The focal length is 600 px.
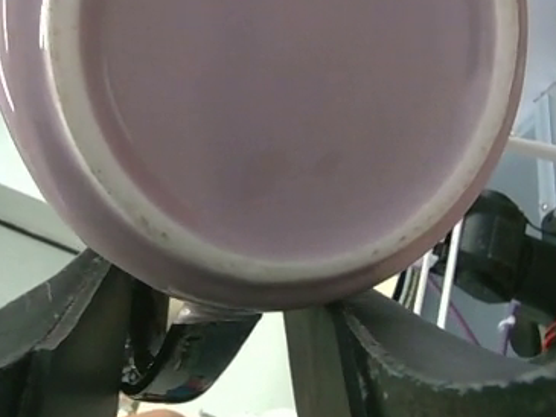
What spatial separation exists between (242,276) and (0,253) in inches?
88.96

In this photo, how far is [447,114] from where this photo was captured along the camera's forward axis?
9.3cm

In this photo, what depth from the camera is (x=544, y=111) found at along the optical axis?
76.7 cm

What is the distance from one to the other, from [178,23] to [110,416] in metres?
0.07

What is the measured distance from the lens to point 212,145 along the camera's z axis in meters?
0.08

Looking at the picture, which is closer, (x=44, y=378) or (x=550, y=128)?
(x=44, y=378)

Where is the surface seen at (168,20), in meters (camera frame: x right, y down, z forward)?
(-0.015, -0.025, 0.078)

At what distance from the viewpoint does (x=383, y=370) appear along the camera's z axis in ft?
0.18

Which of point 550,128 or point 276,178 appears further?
point 550,128

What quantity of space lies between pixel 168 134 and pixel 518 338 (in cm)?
63.0

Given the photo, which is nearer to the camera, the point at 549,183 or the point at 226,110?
the point at 226,110

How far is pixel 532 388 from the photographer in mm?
38

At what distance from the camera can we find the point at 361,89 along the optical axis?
0.09 metres

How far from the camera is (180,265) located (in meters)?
0.08

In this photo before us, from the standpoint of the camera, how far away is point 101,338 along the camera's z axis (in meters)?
0.09

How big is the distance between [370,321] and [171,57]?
0.05m

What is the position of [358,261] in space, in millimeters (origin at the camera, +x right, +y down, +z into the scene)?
(11, 7, 89)

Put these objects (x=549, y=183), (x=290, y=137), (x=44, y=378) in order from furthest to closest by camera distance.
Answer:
(x=549, y=183) > (x=290, y=137) > (x=44, y=378)

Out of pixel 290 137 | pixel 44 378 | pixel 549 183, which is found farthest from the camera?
pixel 549 183

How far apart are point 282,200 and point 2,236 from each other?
2.29 meters

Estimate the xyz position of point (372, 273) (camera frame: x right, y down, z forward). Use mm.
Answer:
(14, 9, 91)

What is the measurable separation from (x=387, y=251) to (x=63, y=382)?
48 mm

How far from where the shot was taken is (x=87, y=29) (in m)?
0.07
